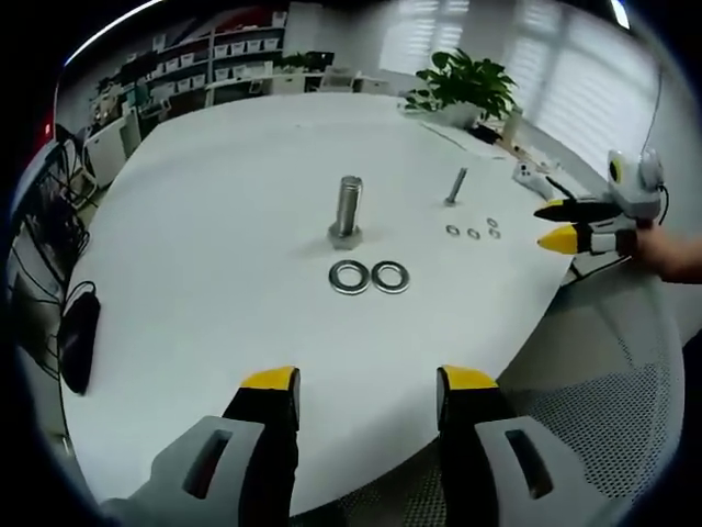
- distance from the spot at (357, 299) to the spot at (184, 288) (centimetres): 16.0
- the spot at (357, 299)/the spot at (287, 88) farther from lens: spot at (287, 88)
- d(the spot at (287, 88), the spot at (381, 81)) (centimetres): 117.2
